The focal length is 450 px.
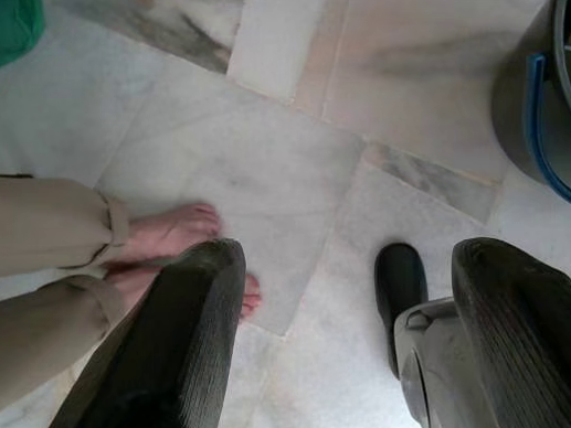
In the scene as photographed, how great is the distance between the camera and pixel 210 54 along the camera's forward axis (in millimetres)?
675

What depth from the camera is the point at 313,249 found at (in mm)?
649

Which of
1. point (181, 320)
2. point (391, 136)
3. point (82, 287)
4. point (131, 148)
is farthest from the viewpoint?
point (131, 148)

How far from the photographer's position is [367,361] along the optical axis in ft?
2.075

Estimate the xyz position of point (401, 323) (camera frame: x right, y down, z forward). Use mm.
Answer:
(116, 110, 439)

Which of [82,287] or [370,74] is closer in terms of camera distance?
[82,287]

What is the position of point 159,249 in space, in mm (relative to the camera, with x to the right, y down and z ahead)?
(-174, 50, 632)

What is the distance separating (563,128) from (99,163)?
2.087ft

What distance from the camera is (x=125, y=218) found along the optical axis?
1.855 ft

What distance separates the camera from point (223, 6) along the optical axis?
668 millimetres

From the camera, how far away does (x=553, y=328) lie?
62 millimetres

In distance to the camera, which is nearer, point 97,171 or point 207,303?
point 207,303

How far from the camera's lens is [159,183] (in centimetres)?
69.8

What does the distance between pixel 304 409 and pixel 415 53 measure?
0.539 meters

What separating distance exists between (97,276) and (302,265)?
0.930 feet

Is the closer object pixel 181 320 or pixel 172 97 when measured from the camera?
pixel 181 320

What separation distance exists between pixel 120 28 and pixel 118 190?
24.8 centimetres

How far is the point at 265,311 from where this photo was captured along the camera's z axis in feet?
2.176

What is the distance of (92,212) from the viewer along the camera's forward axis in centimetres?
49.6

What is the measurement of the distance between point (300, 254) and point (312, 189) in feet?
0.316

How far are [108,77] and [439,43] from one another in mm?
497

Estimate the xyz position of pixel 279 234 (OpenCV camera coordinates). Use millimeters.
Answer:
(-8, 31, 659)

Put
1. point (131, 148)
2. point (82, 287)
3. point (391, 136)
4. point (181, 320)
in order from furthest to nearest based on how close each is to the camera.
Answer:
point (131, 148)
point (391, 136)
point (82, 287)
point (181, 320)
